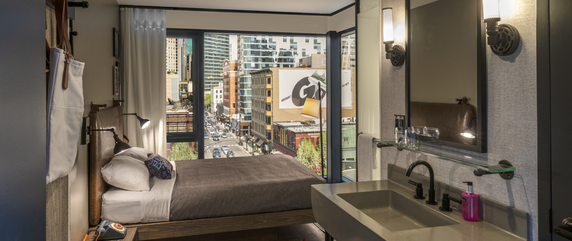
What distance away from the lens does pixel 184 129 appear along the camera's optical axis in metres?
4.88

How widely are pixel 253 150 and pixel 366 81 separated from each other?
2.16 meters

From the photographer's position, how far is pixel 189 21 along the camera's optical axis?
15.3 ft

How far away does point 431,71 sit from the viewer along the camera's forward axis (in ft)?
6.80

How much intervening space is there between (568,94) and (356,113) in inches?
110

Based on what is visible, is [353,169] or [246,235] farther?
[353,169]

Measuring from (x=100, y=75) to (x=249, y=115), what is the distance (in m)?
2.41

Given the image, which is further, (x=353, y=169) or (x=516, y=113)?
(x=353, y=169)

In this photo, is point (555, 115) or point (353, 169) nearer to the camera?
point (555, 115)

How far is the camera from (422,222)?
1.85 metres

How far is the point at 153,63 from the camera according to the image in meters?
4.51

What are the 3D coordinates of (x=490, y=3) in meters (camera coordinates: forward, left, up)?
(1.55, -0.88, 0.50)

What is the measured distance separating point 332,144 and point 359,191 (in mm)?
3020

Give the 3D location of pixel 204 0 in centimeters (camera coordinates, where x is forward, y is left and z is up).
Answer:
(425, 96, 142)

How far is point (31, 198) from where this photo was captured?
1.00 m

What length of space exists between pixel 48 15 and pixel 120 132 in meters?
2.51

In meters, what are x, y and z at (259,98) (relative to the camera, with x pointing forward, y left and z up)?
(5.13, 0.37, 0.31)

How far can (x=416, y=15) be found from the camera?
219cm

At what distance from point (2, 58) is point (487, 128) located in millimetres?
1812

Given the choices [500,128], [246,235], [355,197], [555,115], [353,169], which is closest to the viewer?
[555,115]

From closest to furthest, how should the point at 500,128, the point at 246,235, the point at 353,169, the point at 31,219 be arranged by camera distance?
the point at 31,219 < the point at 500,128 < the point at 246,235 < the point at 353,169

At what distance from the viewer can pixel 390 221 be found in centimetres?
195

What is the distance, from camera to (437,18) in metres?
2.00
